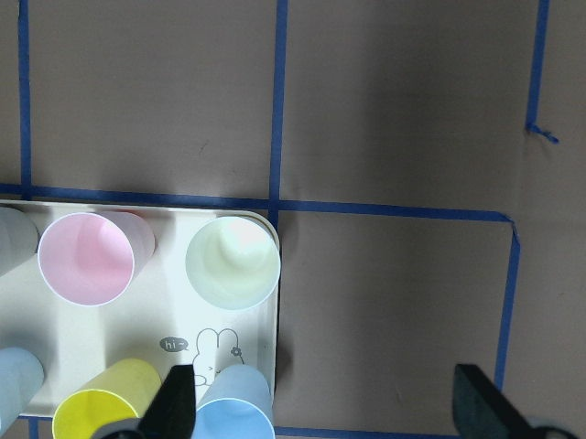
Question: Which is farther away in this picture, the spot at <491, 425> or the spot at <413, 90>?
Answer: The spot at <413, 90> lies farther out.

Question: I want to know how far the spot at <53, 230> is from the camera.
Answer: 33.6 cm.

Question: Find the distance between the spot at <251, 236> and the camera.
Answer: Its depth is about 41.4 cm.

Question: Depth of the spot at <171, 292> from the viewer?
Answer: 42.4 cm from the camera.

Question: distance from camera to the spot at <25, 422>?
Answer: Looks like 44.2 cm.

Question: How far apart are the spot at <552, 187> and the spot at <171, 292> in real space, point to point?
Answer: Somewhere around 38.7 cm.

Question: Guess how far the spot at <552, 187> is from the lens.
Answer: It's 41.0 cm away.

